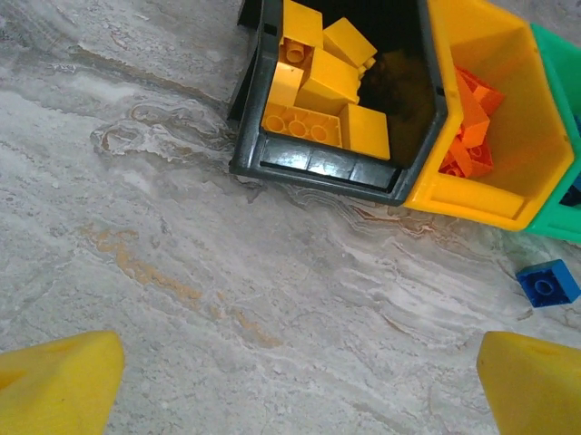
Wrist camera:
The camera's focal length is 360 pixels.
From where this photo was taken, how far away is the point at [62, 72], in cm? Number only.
21.0
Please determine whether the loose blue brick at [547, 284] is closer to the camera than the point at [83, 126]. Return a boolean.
false
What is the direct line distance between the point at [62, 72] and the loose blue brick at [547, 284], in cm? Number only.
38.2
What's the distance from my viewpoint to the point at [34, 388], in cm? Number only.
6.4
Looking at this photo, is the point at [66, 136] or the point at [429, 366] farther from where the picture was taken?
point at [429, 366]
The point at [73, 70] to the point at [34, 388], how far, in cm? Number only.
21.1
